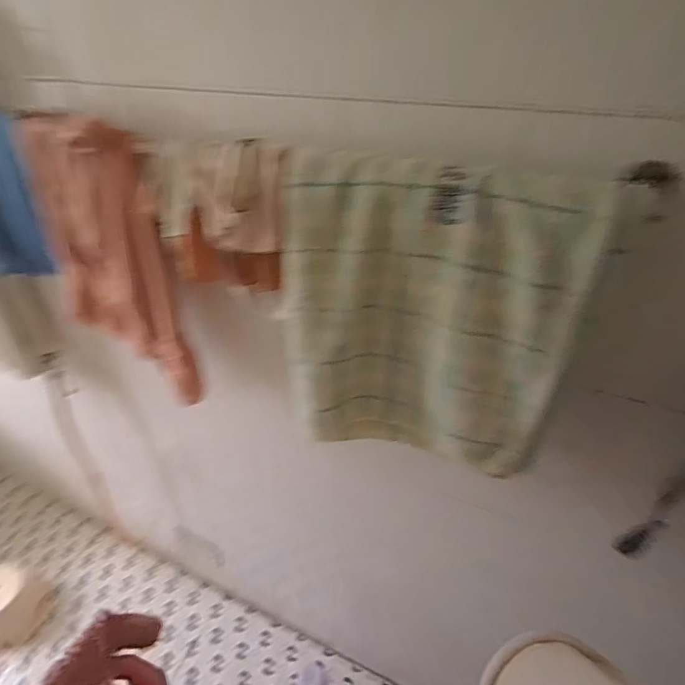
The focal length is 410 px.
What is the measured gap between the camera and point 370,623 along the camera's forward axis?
1204 millimetres

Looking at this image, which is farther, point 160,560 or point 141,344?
point 160,560

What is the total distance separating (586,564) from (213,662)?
109.7 centimetres

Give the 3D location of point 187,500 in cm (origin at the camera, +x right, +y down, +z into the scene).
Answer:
(-47.4, 48.3, 125.2)

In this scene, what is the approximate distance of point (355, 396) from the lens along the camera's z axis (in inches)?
21.59

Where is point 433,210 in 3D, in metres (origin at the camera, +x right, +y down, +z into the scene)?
(0.090, -0.132, 0.409)

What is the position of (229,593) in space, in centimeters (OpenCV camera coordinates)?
(-37.3, 82.6, 135.4)

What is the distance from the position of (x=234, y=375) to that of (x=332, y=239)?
0.696m

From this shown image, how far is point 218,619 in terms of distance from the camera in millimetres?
1308

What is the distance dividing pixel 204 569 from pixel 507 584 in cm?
95.4

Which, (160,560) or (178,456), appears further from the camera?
(160,560)

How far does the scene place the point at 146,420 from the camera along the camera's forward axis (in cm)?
108.2

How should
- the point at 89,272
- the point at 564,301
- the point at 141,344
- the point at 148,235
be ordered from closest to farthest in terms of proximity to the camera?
the point at 564,301 → the point at 148,235 → the point at 89,272 → the point at 141,344

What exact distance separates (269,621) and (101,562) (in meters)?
0.646

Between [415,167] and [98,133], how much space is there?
1.333ft

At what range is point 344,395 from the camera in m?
0.550

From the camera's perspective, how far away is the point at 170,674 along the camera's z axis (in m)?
1.198

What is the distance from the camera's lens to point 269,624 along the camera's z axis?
130.3cm

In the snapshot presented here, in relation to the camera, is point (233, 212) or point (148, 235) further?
point (148, 235)

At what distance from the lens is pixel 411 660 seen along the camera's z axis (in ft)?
3.750

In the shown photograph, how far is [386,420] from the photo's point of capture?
21.76 inches

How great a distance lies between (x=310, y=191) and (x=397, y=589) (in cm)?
113.0

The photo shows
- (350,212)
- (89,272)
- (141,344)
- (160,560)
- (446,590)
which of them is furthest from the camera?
(160,560)
